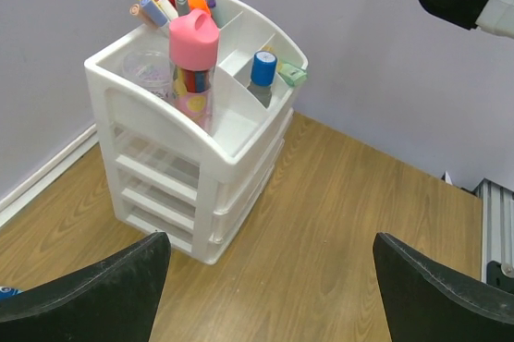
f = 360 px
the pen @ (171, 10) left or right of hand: left
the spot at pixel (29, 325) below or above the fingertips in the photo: below
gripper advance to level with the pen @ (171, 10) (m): 0.320
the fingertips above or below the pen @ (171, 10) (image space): below
